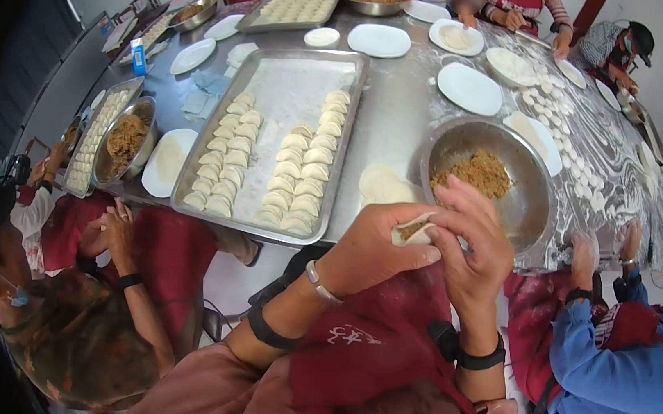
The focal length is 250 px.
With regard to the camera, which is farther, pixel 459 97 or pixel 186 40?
pixel 186 40

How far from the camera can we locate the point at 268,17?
71.7 centimetres

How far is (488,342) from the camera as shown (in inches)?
8.24

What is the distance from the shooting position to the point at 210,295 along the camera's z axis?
102.9 cm

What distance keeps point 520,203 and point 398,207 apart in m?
0.372

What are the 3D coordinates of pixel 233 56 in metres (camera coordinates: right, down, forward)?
(-0.320, -0.463, 0.639)

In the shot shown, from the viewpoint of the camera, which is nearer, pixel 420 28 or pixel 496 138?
pixel 496 138

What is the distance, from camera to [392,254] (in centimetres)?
22.0

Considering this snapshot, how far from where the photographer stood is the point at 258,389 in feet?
0.582

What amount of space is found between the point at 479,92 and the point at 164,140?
32.50 inches

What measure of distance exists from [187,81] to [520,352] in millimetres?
1231

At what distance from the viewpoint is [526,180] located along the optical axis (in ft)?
1.340

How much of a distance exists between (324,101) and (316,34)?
255 millimetres

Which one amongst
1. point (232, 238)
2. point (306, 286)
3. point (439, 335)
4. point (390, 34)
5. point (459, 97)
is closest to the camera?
point (306, 286)

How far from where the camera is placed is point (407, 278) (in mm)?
493

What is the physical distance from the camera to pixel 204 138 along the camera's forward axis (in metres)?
0.512

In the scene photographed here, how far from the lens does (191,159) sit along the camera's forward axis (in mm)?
494

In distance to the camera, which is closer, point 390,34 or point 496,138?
point 496,138

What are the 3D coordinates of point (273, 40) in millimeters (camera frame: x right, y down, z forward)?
(-216, -570, 719)

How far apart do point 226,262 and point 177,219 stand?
56.6 centimetres

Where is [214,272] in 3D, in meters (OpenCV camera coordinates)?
(-0.556, 0.305, 1.064)

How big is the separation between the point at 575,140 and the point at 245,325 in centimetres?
94.9

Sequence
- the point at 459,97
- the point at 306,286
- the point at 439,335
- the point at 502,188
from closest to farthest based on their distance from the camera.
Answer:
the point at 306,286 → the point at 439,335 → the point at 502,188 → the point at 459,97
